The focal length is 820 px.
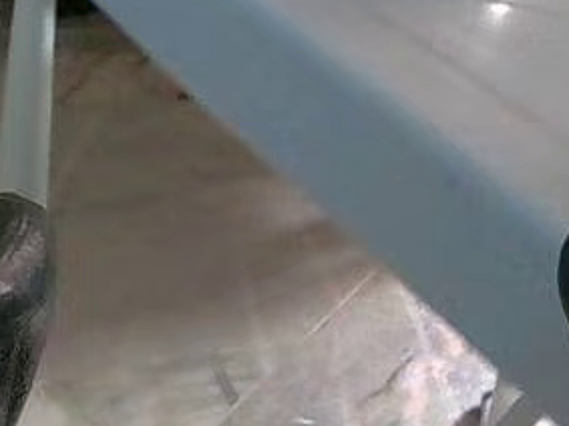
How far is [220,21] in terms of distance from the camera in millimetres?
240

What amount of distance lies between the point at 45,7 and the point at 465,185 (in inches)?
34.18

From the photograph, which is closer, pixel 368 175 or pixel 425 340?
pixel 368 175

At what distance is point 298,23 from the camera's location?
22.2 centimetres

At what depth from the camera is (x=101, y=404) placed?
3.252 feet

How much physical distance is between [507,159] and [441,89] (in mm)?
31

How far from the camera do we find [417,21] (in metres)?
0.229

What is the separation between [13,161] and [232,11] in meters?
0.901

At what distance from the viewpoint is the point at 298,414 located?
1.049 meters

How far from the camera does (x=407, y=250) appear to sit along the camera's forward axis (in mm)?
202

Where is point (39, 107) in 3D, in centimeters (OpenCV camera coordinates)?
(-31.2, -13.5, 102.7)

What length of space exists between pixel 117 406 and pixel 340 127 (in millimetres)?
855

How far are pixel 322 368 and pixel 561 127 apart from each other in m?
0.953

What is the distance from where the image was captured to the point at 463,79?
0.676ft

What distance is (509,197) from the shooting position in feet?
0.556

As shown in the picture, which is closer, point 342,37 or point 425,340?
point 342,37

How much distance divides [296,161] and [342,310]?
1.008m

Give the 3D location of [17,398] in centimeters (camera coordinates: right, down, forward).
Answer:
(-2.9, 2.0, 8.9)

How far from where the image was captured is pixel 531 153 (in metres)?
0.181

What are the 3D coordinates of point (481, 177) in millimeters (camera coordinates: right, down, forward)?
(42, -8, 178)
